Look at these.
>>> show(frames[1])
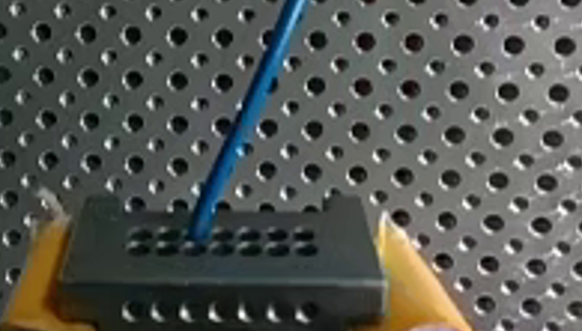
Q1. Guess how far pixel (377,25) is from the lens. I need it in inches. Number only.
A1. 14.9

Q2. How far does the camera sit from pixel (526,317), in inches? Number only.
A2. 16.8

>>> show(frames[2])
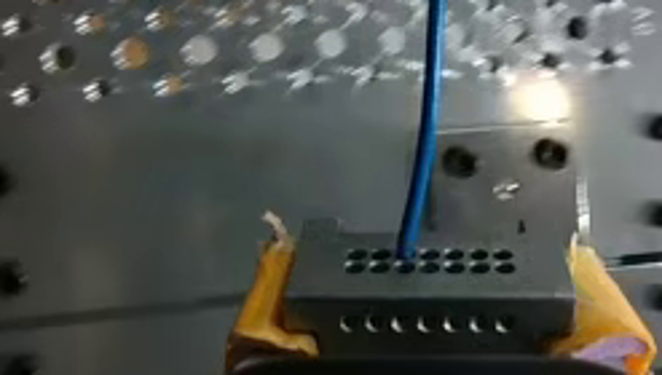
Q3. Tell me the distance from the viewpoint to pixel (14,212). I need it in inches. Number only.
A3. 10.0

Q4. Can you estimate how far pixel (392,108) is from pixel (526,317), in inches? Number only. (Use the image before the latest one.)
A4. 4.6

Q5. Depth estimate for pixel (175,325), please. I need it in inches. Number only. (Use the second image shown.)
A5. 10.3

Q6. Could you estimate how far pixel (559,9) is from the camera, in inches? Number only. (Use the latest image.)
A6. 10.0

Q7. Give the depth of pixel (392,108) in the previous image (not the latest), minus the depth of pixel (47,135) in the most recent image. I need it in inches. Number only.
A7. 5.6

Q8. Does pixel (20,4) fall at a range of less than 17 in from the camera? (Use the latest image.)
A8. Yes.

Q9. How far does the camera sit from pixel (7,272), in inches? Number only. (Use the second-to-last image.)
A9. 16.8

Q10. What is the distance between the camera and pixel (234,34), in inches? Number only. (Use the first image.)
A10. 15.1

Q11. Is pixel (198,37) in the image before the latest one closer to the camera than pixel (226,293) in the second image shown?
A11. No.

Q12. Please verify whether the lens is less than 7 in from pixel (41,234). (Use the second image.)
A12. No.

